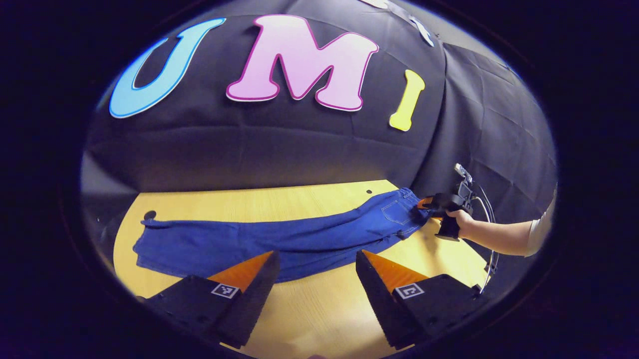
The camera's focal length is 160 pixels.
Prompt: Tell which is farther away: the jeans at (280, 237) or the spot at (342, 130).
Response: spot at (342, 130)

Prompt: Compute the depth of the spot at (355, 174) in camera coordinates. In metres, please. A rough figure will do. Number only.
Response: 0.64

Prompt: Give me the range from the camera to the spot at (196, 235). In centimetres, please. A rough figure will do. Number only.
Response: 28

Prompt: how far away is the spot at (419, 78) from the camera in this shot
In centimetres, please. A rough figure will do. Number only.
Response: 41

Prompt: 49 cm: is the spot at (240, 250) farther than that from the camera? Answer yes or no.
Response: No

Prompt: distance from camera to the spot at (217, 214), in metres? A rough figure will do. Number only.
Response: 0.37

